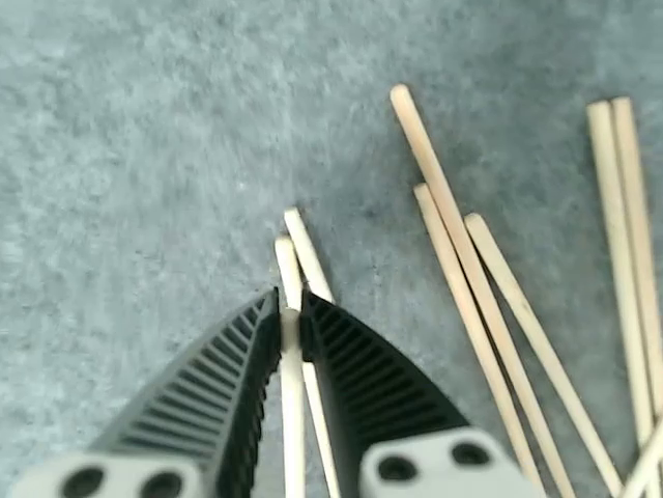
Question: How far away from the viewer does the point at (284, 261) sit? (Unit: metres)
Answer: 0.159 m

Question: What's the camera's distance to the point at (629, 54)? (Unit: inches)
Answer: 5.6 in

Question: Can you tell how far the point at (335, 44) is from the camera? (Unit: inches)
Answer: 5.4 in

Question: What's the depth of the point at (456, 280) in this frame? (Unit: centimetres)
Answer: 16.1 cm

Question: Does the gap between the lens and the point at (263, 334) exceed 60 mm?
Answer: yes

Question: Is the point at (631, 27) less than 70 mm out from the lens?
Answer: no

